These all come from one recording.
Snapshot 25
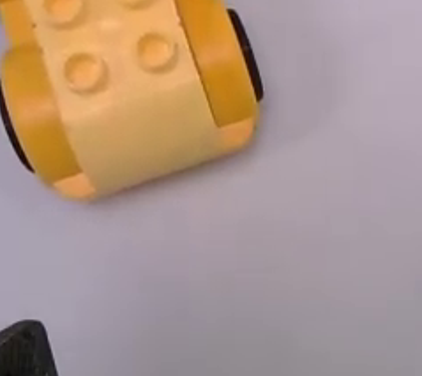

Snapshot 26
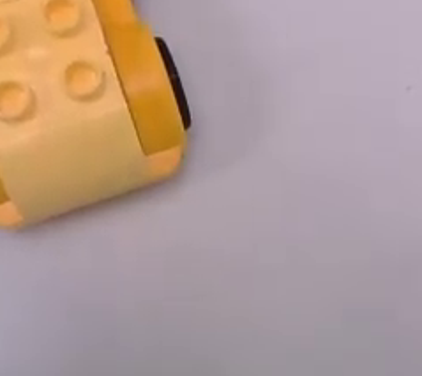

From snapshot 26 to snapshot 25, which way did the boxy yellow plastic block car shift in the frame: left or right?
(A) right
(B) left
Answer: (A)
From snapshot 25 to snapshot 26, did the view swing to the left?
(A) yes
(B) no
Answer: (B)
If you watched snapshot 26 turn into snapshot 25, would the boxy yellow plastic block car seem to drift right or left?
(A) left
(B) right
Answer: (B)
